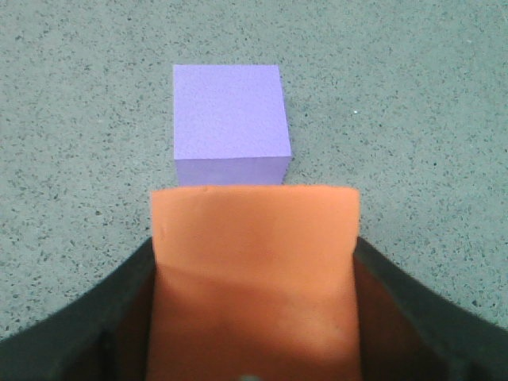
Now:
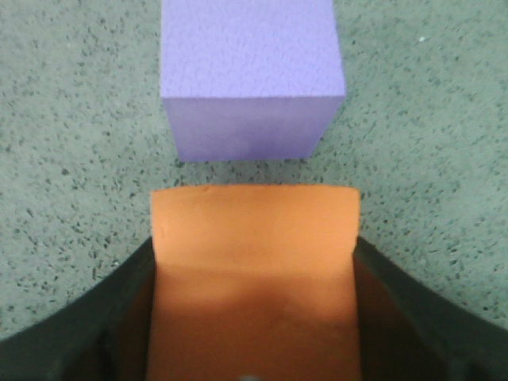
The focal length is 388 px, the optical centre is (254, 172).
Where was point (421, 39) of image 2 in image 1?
[354, 112]
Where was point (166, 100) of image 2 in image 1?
[177, 161]
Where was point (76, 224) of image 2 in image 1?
[106, 250]
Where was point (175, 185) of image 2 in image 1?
hidden
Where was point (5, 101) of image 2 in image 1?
[52, 163]
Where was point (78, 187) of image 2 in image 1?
[107, 224]
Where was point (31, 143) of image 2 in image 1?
[72, 192]
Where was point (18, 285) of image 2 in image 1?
[65, 295]
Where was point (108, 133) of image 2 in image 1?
[129, 184]
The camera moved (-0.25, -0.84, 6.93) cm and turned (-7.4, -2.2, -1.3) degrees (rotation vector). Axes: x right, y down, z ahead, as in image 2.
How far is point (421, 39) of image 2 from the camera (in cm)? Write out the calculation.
Match in image 1: (354, 112)
Lens distortion: small
Without the rotation = (354, 112) rotated by (7.4, 2.2, 1.3) degrees = (375, 61)
Disparity in x = 375 - 421 = -46 px
Pixels from centre = 375 - 254 = 121 px
Depth = (focal length * move right - pixels from centre * move ahead) / disparity = (388 * (-0.25) - 121 * 6.93) / (-46) = (-97 - 838.53) / (-46) = -935.53 / (-46) = 20.3 cm
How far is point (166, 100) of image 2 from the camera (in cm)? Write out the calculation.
Match in image 1: (177, 161)
Lens distortion: small
Without the rotation = (177, 161) rotated by (7.4, 2.2, 1.3) degrees = (192, 109)
Disparity in x = 192 - 166 = 26 px
Pixels from centre = 192 - 254 = -62 px
Depth = (focal length * move right - pixels from centre * move ahead) / disparity = (388 * (-0.25) - (-62) * 6.93) / 26 = (-97 - (-429.66)) / 26 = 332.66 / 26 = 12.8 cm
